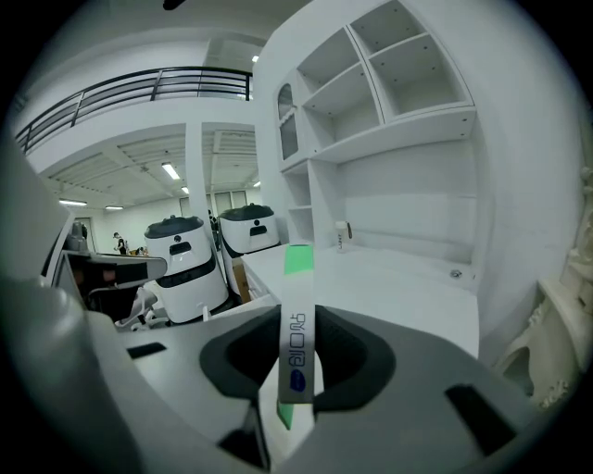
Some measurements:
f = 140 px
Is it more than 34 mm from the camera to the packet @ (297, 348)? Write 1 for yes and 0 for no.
1
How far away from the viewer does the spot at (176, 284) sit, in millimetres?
867 mm
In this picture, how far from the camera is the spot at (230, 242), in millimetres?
1213 mm
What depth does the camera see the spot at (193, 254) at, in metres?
0.981 m
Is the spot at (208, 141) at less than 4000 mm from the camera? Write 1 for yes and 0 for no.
1
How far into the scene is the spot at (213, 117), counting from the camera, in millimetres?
1452 mm
